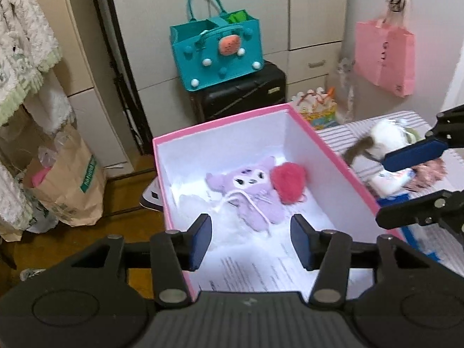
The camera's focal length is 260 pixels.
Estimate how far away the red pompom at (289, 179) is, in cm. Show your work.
Actual size ≈ 5.9 cm
Edges: (282, 163), (299, 200)
Apparent size = √((299 − 282)² + (200 − 163)²) = 41 px
Distance from the camera = focal length × actual size / apparent size = 260 × 5.9 / 41 = 37.4 cm
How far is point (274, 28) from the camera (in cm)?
102.8
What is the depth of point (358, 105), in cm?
131.1
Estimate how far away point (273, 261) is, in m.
0.320
